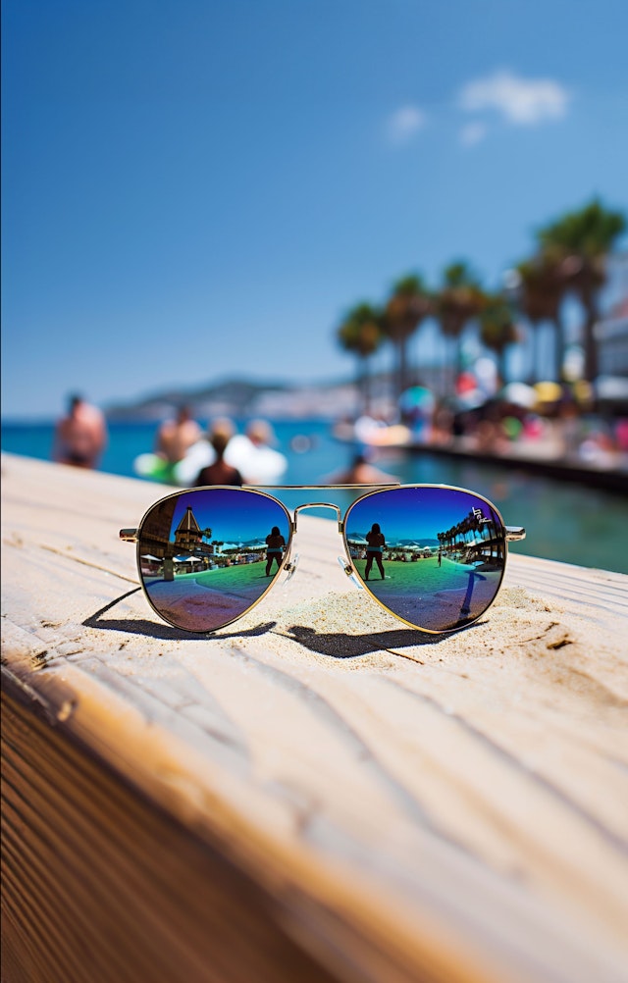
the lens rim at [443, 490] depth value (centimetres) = 34.3
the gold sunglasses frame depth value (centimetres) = 35.4
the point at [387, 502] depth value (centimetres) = 34.7
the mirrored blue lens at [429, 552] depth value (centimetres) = 33.1
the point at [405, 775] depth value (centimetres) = 20.1
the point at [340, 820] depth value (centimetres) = 18.9
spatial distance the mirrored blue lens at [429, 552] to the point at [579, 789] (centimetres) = 14.1
